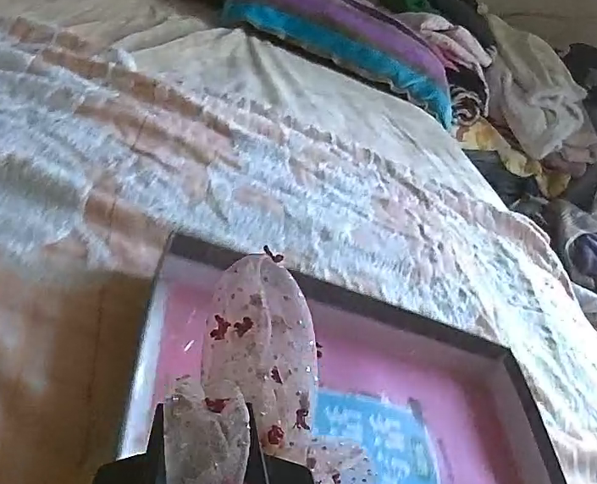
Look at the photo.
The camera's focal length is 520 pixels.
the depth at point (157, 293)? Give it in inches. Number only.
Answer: 11.2
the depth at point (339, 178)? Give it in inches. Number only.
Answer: 24.6
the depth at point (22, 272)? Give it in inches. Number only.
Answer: 11.0
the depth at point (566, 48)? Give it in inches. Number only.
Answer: 79.5
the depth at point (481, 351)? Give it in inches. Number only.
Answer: 16.3
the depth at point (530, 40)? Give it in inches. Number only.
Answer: 71.4
